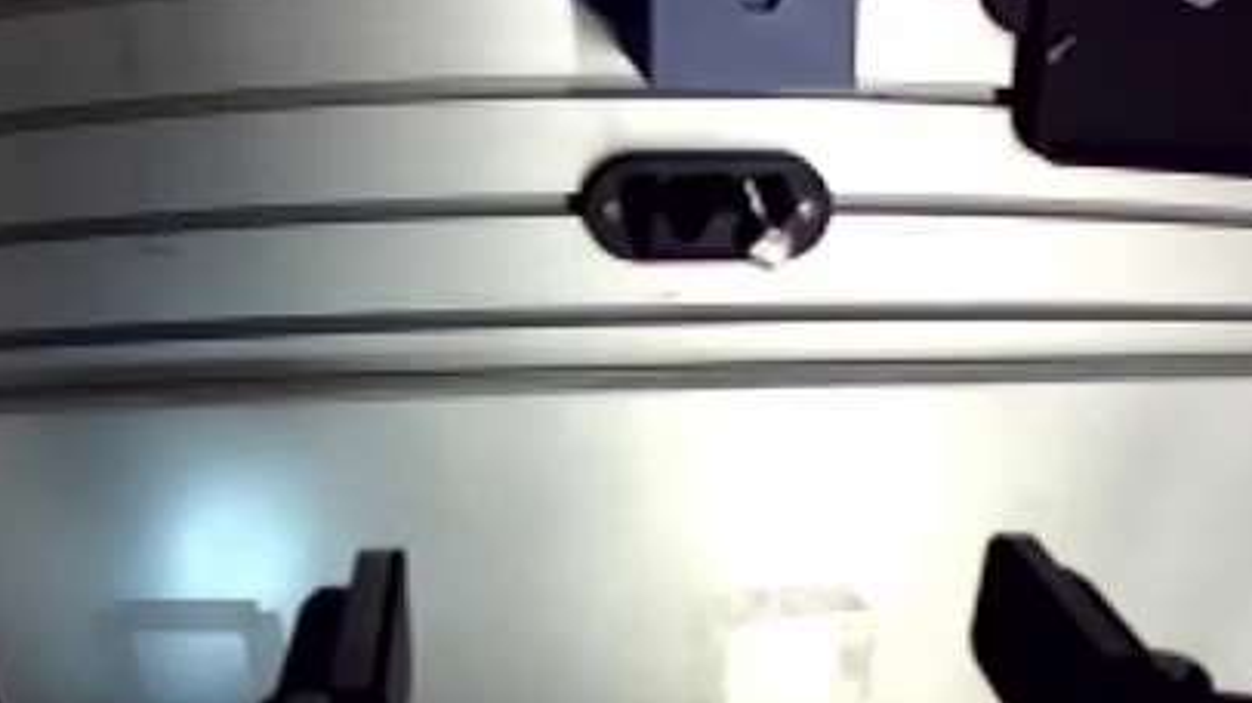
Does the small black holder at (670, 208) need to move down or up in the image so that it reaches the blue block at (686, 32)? up
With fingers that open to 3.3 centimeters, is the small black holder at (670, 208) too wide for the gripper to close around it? Yes.
